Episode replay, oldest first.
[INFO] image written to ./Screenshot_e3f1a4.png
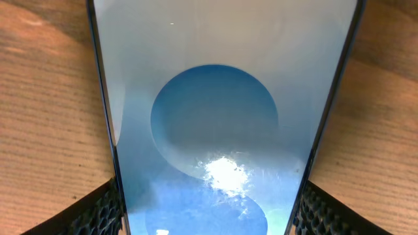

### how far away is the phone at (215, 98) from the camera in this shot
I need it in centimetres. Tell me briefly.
The phone at (215, 98) is at a depth of 7 centimeters.

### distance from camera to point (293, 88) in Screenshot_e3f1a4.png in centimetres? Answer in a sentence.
Relative to the camera, point (293, 88) in Screenshot_e3f1a4.png sits at a depth of 7 centimeters.

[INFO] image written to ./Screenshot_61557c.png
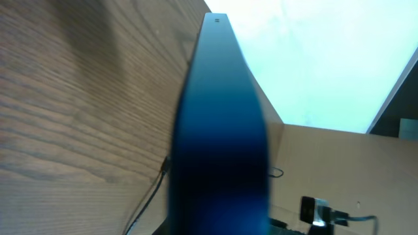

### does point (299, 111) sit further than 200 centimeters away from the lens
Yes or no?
no

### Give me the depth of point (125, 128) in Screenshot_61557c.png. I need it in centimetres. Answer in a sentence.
Looking through the camera, point (125, 128) in Screenshot_61557c.png is about 29 centimeters away.

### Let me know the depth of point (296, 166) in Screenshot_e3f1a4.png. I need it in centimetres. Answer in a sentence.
Seen from the camera, point (296, 166) in Screenshot_e3f1a4.png lies at a depth of 8 centimeters.

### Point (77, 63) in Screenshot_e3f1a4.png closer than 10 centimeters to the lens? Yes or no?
yes

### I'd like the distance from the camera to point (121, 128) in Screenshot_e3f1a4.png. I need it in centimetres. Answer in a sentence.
The picture puts point (121, 128) in Screenshot_e3f1a4.png at a depth of 8 centimeters.

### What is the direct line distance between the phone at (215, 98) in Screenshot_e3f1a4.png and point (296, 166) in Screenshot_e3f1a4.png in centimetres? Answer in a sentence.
In the real scene, the phone at (215, 98) in Screenshot_e3f1a4.png and point (296, 166) in Screenshot_e3f1a4.png are separated by 4 centimeters, point to point.

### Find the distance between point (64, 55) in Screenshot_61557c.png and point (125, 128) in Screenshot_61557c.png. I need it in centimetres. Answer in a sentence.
Measured point to point, point (64, 55) in Screenshot_61557c.png and point (125, 128) in Screenshot_61557c.png are 11 centimeters apart.

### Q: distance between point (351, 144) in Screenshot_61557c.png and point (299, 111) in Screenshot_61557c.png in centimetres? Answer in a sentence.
The distance of point (351, 144) in Screenshot_61557c.png from point (299, 111) in Screenshot_61557c.png is about 28 centimeters.

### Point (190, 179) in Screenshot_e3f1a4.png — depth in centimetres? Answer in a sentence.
Seen from the camera, point (190, 179) in Screenshot_e3f1a4.png lies at a depth of 9 centimeters.

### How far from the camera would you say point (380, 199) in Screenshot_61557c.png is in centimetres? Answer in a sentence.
The picture puts point (380, 199) in Screenshot_61557c.png at a depth of 81 centimeters.

